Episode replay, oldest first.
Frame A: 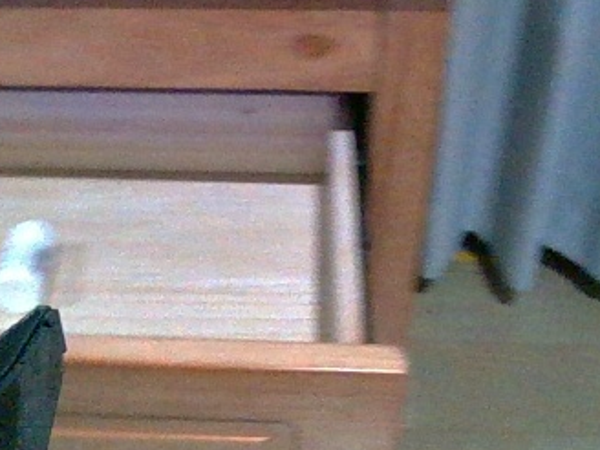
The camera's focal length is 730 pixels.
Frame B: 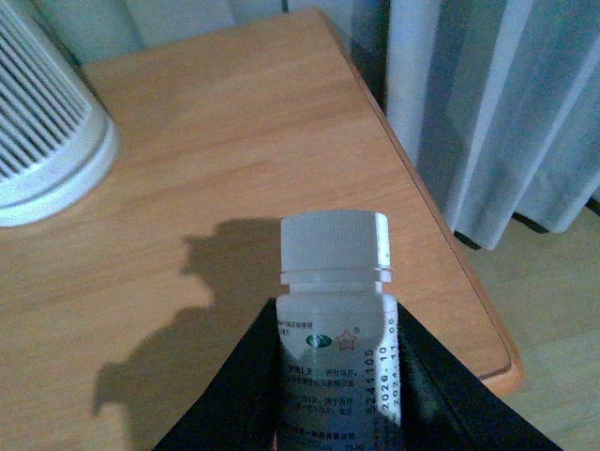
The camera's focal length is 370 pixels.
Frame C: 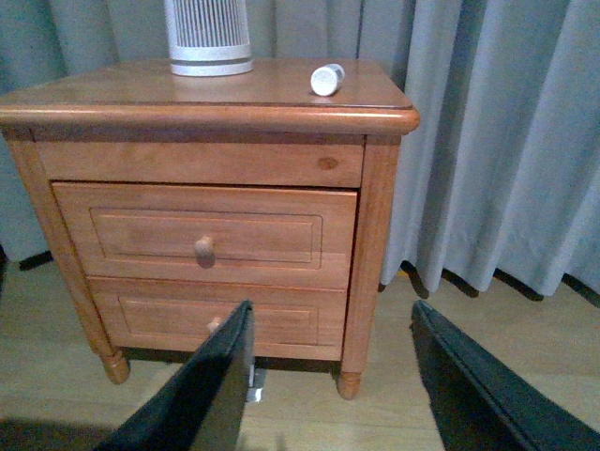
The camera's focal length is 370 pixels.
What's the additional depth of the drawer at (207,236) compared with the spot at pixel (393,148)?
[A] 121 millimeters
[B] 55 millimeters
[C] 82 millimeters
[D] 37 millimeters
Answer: C
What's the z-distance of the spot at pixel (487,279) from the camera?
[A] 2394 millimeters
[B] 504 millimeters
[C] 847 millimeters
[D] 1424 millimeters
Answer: C
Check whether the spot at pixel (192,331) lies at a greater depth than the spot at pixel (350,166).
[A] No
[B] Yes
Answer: B
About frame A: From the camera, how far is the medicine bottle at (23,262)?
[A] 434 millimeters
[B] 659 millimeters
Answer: A
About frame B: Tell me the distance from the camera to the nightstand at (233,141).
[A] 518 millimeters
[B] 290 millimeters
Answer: B
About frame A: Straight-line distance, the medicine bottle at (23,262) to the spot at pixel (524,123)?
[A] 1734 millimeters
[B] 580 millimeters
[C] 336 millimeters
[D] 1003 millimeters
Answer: B
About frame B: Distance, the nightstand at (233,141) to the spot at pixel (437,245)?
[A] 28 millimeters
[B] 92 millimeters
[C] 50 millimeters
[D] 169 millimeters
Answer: D
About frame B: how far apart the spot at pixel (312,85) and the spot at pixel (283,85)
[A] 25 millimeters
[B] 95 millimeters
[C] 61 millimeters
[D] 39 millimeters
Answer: A
